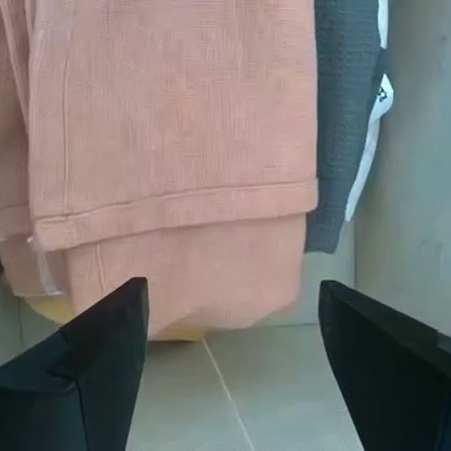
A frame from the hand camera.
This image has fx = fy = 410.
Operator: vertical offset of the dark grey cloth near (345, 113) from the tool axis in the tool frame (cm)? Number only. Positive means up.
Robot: 3.7
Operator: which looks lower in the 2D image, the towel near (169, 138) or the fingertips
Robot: the fingertips
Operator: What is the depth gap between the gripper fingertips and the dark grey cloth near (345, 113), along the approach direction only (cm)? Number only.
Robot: 13.4
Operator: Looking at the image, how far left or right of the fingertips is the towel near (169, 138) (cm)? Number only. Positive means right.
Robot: -2.3
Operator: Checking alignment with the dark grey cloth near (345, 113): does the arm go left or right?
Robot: right
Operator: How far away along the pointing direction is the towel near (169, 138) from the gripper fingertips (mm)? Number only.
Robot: 96
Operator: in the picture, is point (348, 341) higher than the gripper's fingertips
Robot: no
